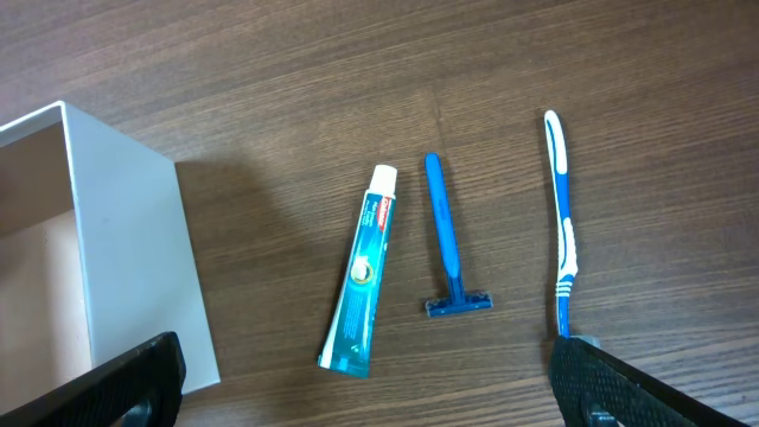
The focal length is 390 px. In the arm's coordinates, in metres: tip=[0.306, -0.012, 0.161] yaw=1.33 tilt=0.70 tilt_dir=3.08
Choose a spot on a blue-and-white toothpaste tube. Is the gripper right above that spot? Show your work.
Blue-and-white toothpaste tube: pixel (344, 357)
Going straight down, the gripper lands at: (414, 329)
Offset right in the image ≈ -0.047 m
Offset up in the image ≈ -0.019 m
Image right, in the arm's axes = (cos(yaw), sin(yaw)) = (cos(1.33), sin(1.33)) = (0.238, 0.971)
Image up, in the arm's axes = (-sin(yaw), cos(yaw)) = (-0.971, 0.238)
Move = offset right × image right + offset up × image up = -0.047 × (0.238, 0.971) + (-0.019) × (-0.971, 0.238) = (0.007, -0.050) m
Goal = tip + move = (0.306, -0.012) + (0.007, -0.050) = (0.313, -0.062) m
Distance to move = √(0.007² + (-0.050)²) = 0.050 m
Lined up (within 0.02 m)? 0.050 ≥ 0.02, so no
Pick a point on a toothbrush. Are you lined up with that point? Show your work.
Toothbrush: pixel (554, 135)
Going straight down, the gripper lands at: (414, 329)
Offset right in the image ≈ 0.100 m
Offset up in the image ≈ 0.131 m
Image right, in the arm's axes = (cos(yaw), sin(yaw)) = (cos(1.33), sin(1.33)) = (0.238, 0.971)
Image up, in the arm's axes = (-sin(yaw), cos(yaw)) = (-0.971, 0.238)
Move = offset right × image right + offset up × image up = 0.100 × (0.238, 0.971) + 0.131 × (-0.971, 0.238) = (-0.103, 0.128) m
Goal = tip + move = (0.306, -0.012) + (-0.103, 0.128) = (0.203, 0.116) m
Distance to move = √((-0.103)² + 0.128²) = 0.164 m
Lined up (within 0.02 m)? 0.164 ≥ 0.02, so no
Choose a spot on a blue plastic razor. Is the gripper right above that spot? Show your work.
Blue plastic razor: pixel (463, 301)
Going straight down, the gripper lands at: (414, 329)
Offset right in the image ≈ 0.032 m
Offset up in the image ≈ 0.018 m
Image right, in the arm's axes = (cos(yaw), sin(yaw)) = (cos(1.33), sin(1.33)) = (0.238, 0.971)
Image up, in the arm's axes = (-sin(yaw), cos(yaw)) = (-0.971, 0.238)
Move = offset right × image right + offset up × image up = 0.032 × (0.238, 0.971) + 0.018 × (-0.971, 0.238) = (-0.010, 0.035) m
Goal = tip + move = (0.306, -0.012) + (-0.010, 0.035) = (0.296, 0.023) m
Distance to move = √((-0.010)² + 0.035²) = 0.036 m
Lined up (within 0.02 m)? 0.036 ≥ 0.02, so no
